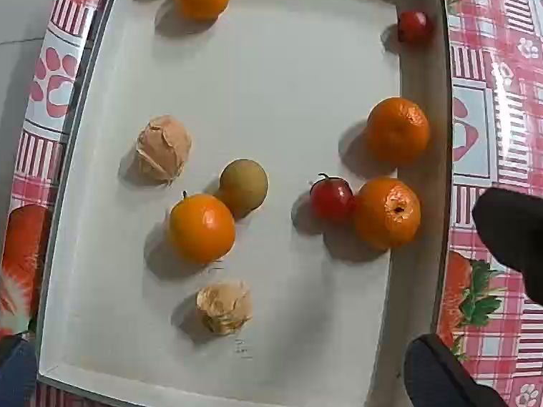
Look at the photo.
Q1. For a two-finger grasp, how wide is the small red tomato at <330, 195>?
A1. 25 mm

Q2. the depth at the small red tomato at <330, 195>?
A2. 226 mm

